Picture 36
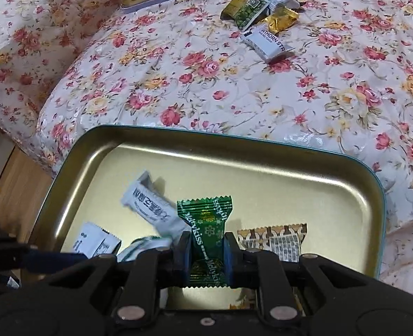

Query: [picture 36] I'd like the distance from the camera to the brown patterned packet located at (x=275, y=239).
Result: Roughly 17.8 cm.
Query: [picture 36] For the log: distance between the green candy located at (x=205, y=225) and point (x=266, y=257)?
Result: Roughly 5.7 cm.
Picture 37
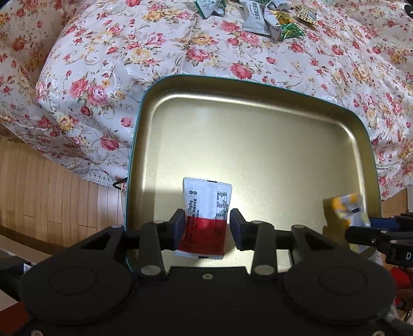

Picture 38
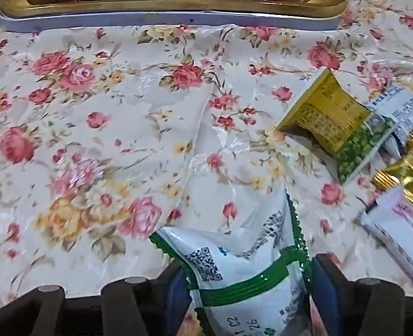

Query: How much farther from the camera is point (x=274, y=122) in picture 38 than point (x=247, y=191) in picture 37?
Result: 6.3 cm.
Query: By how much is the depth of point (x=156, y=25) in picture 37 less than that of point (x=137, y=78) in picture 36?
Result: 11.2 cm.
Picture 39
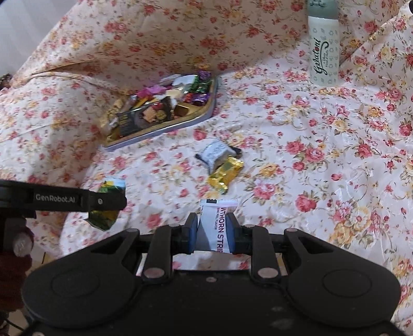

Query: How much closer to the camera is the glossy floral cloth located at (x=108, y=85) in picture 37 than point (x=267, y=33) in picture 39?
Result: 14.5 cm.
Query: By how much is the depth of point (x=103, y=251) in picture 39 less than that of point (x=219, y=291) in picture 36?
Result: 11.7 cm.
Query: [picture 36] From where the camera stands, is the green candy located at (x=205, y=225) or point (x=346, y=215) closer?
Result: The green candy located at (x=205, y=225).
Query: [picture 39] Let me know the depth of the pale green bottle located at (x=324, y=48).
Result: Roughly 26.5 cm.
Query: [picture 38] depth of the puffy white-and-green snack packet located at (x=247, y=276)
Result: Roughly 12.9 cm.
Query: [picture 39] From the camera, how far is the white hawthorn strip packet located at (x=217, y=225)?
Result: Roughly 13.1 cm.
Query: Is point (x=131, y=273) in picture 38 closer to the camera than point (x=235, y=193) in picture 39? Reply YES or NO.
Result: YES.
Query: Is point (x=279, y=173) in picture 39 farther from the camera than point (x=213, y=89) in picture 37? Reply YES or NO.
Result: YES.
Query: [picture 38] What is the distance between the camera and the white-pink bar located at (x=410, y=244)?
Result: Roughly 20.6 cm.
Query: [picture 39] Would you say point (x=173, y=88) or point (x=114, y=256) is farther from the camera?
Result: Point (x=173, y=88).
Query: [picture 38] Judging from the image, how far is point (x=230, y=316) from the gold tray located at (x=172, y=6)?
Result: Roughly 23.3 cm.
